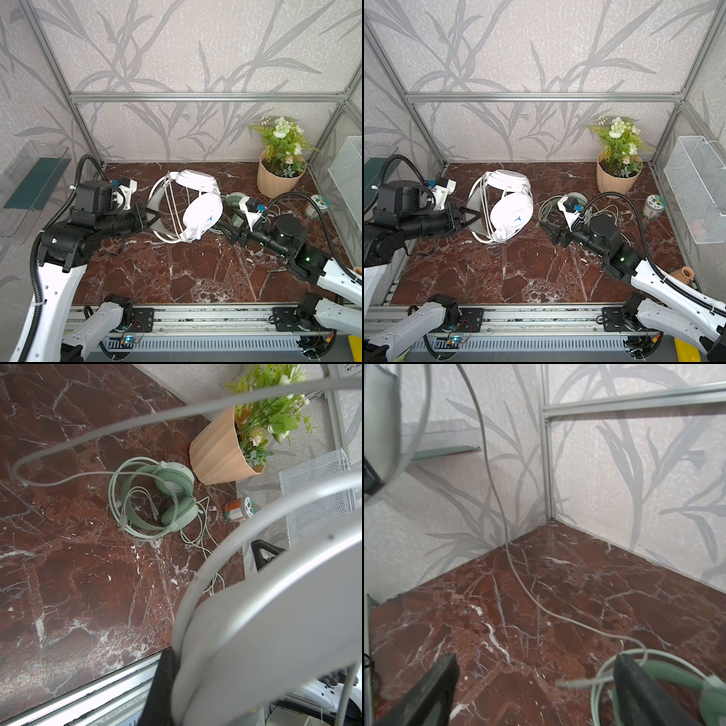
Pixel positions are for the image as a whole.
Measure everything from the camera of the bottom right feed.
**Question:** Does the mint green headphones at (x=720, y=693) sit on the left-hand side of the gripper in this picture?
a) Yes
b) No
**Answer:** b

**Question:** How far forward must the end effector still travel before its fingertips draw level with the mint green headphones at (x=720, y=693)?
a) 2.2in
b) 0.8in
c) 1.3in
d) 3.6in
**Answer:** d

